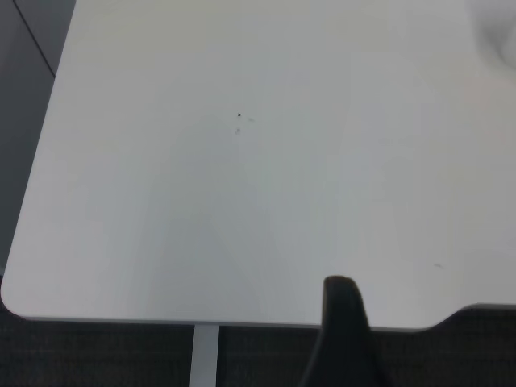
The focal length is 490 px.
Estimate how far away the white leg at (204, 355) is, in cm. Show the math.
True span ≈ 6.2 cm
Opposite edges: (192, 355), (217, 356)
Apparent span = sqrt((217 - 192)^2 + (356 - 355)^2) = 25 px
Distance = focal length * true span / apparent span = 490 * 6.2 / 25 = 121.5 cm
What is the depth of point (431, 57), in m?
0.597
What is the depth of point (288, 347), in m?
1.249
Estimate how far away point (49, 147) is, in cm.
53.5
